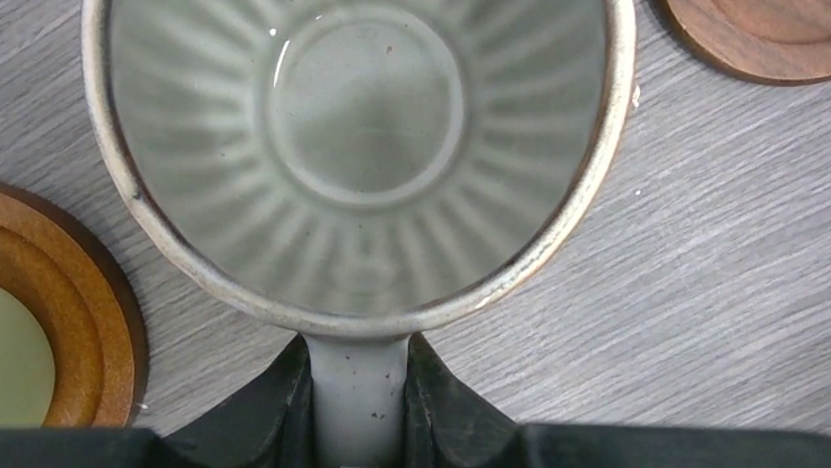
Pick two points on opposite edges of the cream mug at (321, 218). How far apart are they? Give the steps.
Real size ≈ 7.9 cm
Edge pixels: (136, 218), (580, 218)
Size in pixels = 580 − 136 = 444 px
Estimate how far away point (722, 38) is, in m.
0.158
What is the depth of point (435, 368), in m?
0.111
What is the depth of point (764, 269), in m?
0.178
